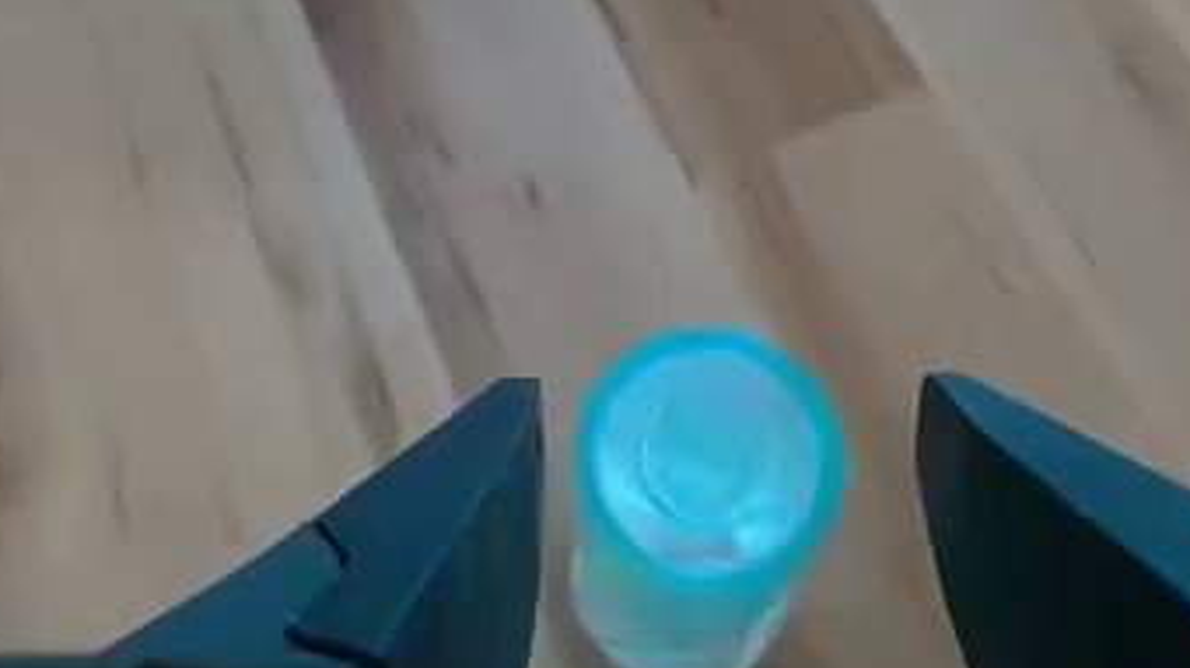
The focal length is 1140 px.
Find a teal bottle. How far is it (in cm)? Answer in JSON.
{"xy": [705, 494], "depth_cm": 9.3}
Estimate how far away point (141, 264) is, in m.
0.166
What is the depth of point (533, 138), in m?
0.179
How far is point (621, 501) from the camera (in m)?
0.092
